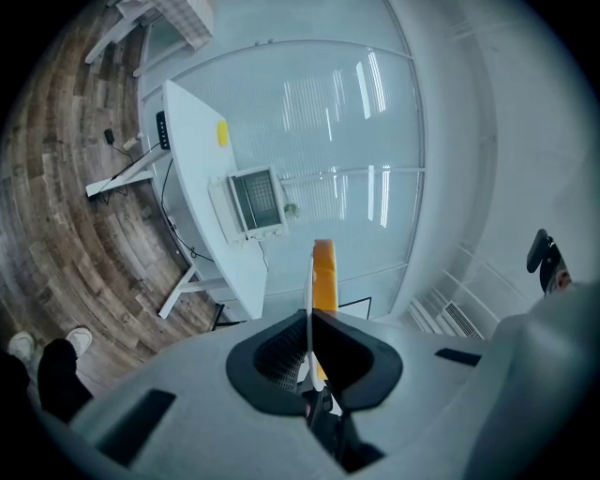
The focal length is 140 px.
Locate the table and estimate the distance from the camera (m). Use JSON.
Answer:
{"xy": [192, 178], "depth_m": 0.405}

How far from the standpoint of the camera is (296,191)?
1.03m

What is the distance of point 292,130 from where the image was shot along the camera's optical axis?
0.82 meters

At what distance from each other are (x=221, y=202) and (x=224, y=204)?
17mm

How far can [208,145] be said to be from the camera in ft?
1.68

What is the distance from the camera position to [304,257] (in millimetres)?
1301

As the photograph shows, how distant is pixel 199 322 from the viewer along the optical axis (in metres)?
1.07

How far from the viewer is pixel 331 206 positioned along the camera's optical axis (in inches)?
43.61

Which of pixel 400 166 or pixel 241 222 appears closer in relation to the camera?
pixel 241 222

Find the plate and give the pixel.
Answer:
(310, 280)

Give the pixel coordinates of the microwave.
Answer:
(252, 202)

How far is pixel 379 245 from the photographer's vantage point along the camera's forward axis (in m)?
1.34

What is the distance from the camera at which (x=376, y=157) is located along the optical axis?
3.104 ft

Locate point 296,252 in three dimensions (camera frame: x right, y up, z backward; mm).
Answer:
(-66, -114, -1272)

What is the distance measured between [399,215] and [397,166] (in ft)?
1.52

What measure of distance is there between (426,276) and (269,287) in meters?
2.18

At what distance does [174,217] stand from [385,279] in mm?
2367

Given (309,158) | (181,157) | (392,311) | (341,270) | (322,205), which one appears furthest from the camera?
(392,311)

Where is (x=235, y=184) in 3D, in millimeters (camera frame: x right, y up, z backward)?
(-383, 314, -718)

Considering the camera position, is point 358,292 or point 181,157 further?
point 358,292
